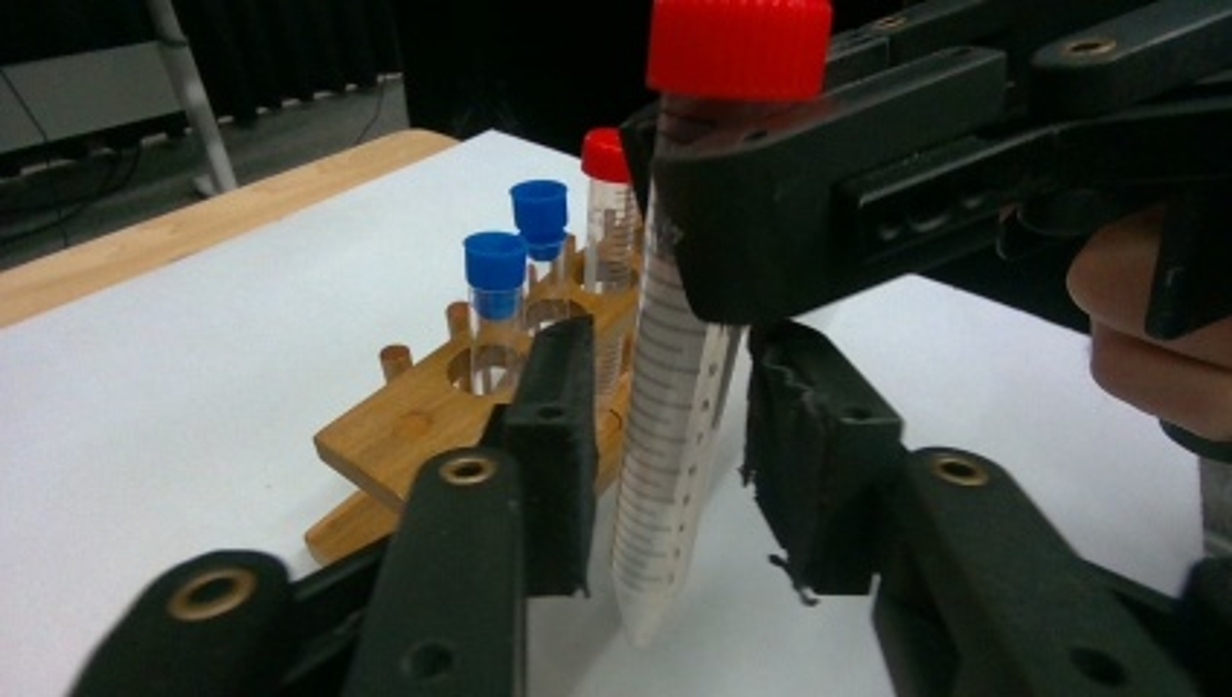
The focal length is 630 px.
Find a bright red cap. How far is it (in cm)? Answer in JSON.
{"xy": [736, 50], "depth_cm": 7.2}
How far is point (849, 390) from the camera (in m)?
0.079
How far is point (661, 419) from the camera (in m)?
0.104
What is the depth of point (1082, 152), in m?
0.071
